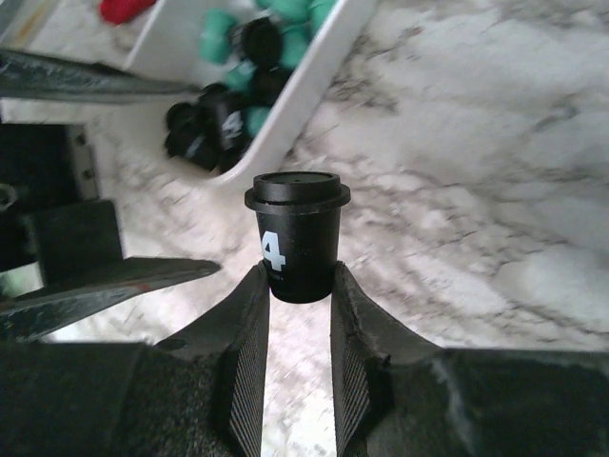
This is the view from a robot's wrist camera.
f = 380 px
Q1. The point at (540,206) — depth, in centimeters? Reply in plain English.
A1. The camera is separated from the point at (540,206) by 25.2 cm.

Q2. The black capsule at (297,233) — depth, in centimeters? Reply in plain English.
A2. The camera is separated from the black capsule at (297,233) by 12.0 cm.

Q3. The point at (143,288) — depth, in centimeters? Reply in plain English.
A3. The camera is separated from the point at (143,288) by 18.3 cm.

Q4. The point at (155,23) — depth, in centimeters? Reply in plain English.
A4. The camera is separated from the point at (155,23) by 31.8 cm.

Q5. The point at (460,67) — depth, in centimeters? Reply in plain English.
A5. The camera is separated from the point at (460,67) by 28.2 cm.

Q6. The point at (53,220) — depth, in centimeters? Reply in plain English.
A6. The camera is separated from the point at (53,220) by 19.5 cm.

